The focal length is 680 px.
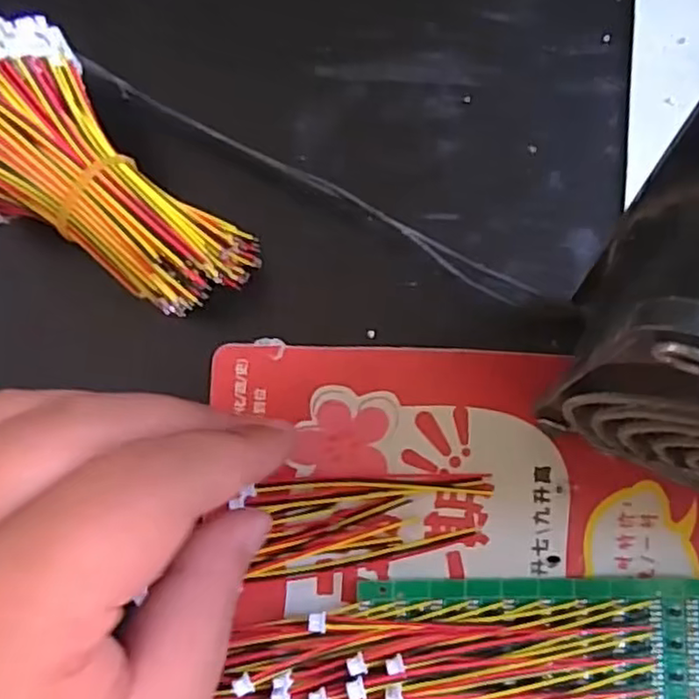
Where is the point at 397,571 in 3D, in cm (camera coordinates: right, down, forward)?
(1.4, 6.4, 19.0)

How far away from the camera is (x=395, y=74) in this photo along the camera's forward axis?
211mm

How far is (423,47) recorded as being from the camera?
211mm

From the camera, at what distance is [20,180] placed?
0.188 meters

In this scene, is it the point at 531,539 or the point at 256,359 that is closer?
the point at 531,539

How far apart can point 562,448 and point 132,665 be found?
11.8 centimetres

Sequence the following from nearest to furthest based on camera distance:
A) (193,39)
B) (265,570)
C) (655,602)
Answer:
(655,602)
(265,570)
(193,39)

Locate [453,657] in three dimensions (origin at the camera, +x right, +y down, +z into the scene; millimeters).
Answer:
(28, 83, 176)

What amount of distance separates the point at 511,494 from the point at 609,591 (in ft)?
0.125

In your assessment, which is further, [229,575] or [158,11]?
[158,11]

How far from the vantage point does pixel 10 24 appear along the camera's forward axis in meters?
0.192

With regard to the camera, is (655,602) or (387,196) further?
(387,196)

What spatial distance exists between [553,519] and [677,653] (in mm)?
49

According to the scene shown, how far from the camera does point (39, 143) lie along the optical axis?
0.187 metres

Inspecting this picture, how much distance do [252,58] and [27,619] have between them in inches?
6.75

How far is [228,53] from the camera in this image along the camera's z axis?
22.2 centimetres

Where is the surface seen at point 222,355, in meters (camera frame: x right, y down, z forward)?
(-0.036, 0.002, 0.205)

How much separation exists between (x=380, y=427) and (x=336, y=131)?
3.59 inches

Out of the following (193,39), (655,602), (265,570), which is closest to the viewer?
(655,602)

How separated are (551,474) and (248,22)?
0.165m

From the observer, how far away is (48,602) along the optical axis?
0.114 metres

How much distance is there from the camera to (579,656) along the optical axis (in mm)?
175

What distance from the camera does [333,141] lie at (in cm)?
21.1
